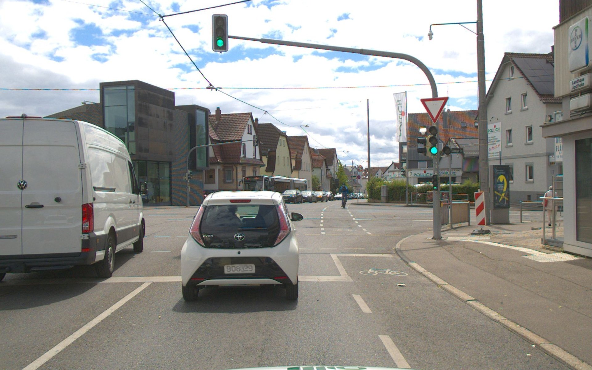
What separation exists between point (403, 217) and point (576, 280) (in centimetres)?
1873

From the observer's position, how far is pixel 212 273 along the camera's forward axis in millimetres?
6361

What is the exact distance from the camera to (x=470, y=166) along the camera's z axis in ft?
175

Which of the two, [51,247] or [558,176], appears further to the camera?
[558,176]

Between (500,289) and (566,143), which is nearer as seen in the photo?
(500,289)

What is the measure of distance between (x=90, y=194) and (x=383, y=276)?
5.09m

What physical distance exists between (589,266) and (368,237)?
25.8 feet

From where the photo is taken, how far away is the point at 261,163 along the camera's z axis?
221 ft

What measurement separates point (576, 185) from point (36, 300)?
32.3 ft

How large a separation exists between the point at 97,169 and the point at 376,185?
143 ft

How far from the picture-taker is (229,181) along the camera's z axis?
61108 mm

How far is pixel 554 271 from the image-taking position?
27.6 ft

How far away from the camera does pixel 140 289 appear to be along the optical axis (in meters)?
7.60

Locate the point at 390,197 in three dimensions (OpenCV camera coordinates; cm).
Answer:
(842, 136, 4696)

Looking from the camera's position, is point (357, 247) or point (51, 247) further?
point (357, 247)

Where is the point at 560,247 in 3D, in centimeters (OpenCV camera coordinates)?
(564, 135, 1082)

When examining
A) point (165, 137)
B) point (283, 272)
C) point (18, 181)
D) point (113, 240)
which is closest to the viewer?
point (283, 272)

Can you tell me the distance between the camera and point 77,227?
288 inches

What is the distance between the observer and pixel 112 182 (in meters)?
8.97

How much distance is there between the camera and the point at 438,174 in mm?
52913

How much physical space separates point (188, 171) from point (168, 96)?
6.69 meters

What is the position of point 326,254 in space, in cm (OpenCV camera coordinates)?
(60, 162, 1161)

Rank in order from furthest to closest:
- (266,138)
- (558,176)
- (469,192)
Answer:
(266,138), (469,192), (558,176)
